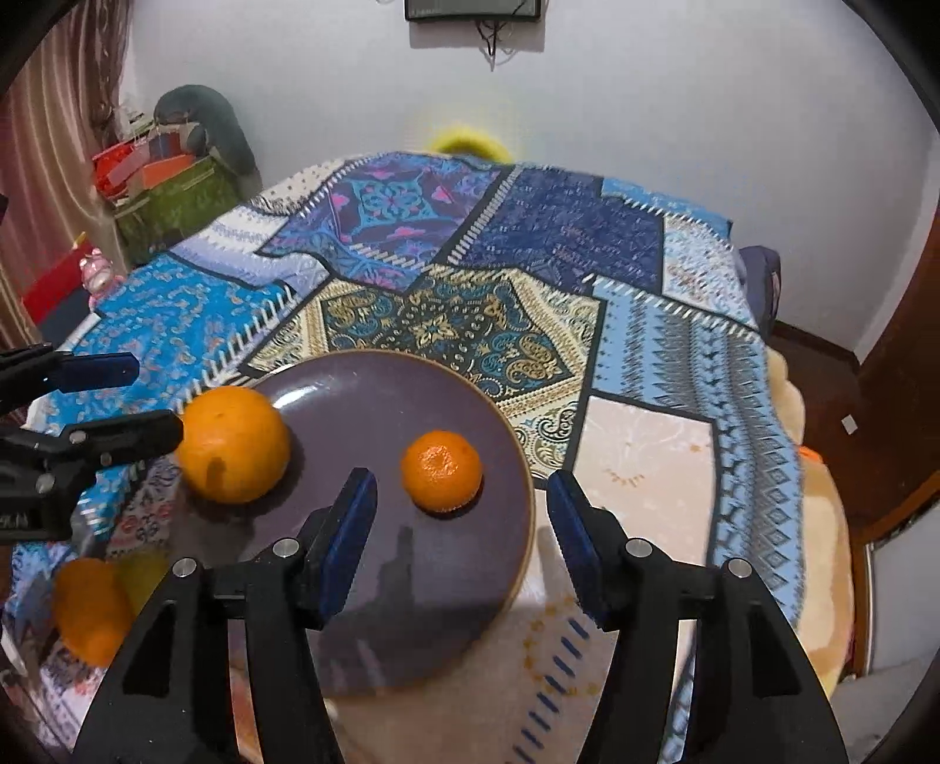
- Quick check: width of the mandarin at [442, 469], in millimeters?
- I'd say 37mm.
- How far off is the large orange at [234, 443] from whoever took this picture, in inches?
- Maybe 5.9in.
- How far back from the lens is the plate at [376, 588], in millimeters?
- The plate at [376, 588] sits about 147mm away.
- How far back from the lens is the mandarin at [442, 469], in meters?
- About 0.156m from the camera.
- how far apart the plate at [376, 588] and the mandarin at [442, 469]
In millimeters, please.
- Best guess: 65mm.
